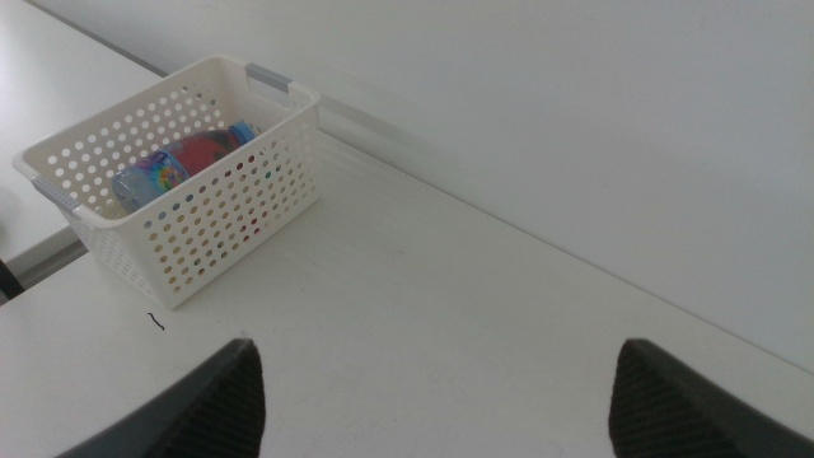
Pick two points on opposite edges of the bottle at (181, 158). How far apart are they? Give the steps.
Real span: about 16.3 cm
Endpoints: (117, 197), (242, 122)
Apparent span = sqrt((242 - 117)^2 + (197 - 122)^2) = 146 px
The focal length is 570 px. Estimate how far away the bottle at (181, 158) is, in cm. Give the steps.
Depth = focal length * real span / apparent span = 570 * 16.3 / 146 = 63.6 cm
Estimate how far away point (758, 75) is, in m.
0.412
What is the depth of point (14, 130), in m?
0.844
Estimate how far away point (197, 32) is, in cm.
91.6
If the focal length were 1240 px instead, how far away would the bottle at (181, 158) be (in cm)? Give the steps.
Depth = focal length * real span / apparent span = 1240 * 16.3 / 146 = 138.4 cm
